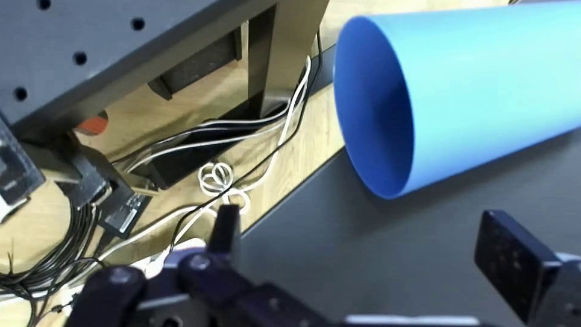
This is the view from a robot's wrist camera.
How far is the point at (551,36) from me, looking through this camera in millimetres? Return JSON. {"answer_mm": 197}
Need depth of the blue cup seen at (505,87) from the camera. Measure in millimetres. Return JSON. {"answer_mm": 187}
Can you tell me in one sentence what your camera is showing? A blue, hollow, round-mouthed object is over a dark grey surface, with black and white cables tangled on a light wooden floor beside it and a grey metal surface with holes at the upper left.
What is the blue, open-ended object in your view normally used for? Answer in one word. Holding
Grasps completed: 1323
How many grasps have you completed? I have completed 1323 grasps.
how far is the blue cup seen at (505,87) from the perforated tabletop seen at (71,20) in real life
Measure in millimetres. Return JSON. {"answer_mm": 191}
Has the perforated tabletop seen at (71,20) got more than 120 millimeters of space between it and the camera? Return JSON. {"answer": true}
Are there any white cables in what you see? Yes, there are white cables.
